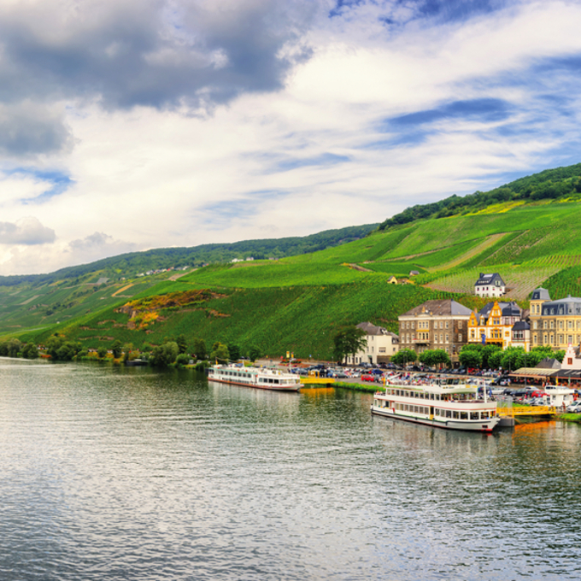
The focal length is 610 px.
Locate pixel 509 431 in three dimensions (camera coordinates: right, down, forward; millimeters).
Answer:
(25835, 16669, 71875)

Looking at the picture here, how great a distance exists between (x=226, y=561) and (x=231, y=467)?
759 inches

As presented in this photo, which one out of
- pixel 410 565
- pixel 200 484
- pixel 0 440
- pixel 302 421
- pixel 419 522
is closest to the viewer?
pixel 410 565

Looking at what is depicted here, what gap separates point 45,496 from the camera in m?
45.9

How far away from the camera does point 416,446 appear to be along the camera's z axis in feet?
209

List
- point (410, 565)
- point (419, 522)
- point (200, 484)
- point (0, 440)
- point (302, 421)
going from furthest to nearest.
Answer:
point (302, 421) > point (0, 440) > point (200, 484) > point (419, 522) > point (410, 565)

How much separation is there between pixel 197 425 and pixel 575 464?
41.8 m

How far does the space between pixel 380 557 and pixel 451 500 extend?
38.6 ft

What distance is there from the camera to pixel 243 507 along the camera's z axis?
1711 inches

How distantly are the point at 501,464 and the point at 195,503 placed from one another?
28.6 meters

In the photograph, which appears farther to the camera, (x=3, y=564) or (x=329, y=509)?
(x=329, y=509)

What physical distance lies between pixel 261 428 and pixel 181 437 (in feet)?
34.6

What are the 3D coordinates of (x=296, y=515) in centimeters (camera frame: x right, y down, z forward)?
(38, 1551, 4200)

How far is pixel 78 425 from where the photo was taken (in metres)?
74.4

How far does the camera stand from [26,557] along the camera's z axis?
35406 mm

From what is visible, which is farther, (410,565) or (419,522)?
(419,522)

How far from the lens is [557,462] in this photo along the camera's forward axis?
183 ft

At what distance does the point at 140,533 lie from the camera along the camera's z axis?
38.7 metres

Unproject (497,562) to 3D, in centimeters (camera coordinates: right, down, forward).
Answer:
(1182, 1552, 3478)

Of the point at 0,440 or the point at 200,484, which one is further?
the point at 0,440

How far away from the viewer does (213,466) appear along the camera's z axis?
2147 inches

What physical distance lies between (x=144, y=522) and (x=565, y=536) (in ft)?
89.1

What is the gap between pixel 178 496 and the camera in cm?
4588
